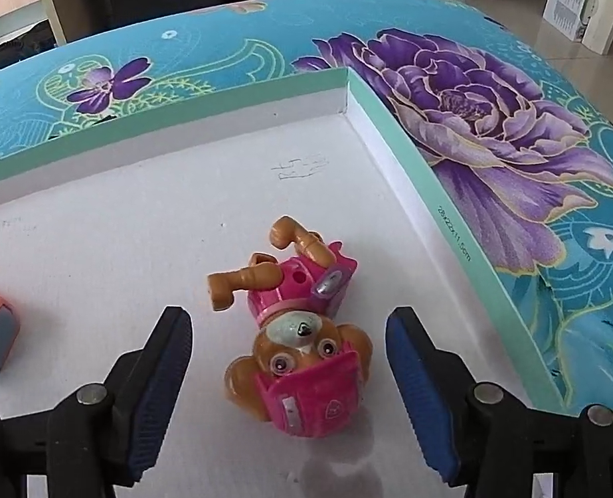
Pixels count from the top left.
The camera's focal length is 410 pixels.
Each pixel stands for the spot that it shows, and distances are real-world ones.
Find the distance between the spot at [410, 56] and the spot at [363, 267].

approximately 17.5 centimetres

Of the spot at [570, 383] and the spot at [2, 83], which is a longer way from the camera?

the spot at [2, 83]

Let me know the depth of the spot at [93, 32].

approximately 99.2 centimetres

In this picture, how far from the camera is the spot at [363, 267]?

approximately 17.3 centimetres

For this image, determine the depth of the spot at [245, 32].

approximately 27.8 centimetres

Along the viewing direction, how far away is the spot at [149, 105]?

approximately 23.9 centimetres

Range to the spot at [410, 56]?

approximately 26.0 centimetres

